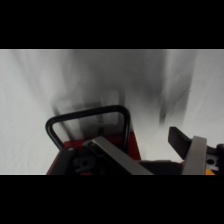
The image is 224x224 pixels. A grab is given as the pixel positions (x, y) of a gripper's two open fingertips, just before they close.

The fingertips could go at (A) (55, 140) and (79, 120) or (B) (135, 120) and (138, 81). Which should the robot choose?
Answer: A

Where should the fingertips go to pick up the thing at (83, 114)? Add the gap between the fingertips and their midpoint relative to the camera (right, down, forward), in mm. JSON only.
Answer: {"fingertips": [[92, 122], [95, 82]], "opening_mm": 58, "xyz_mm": [-25, -12, 159]}

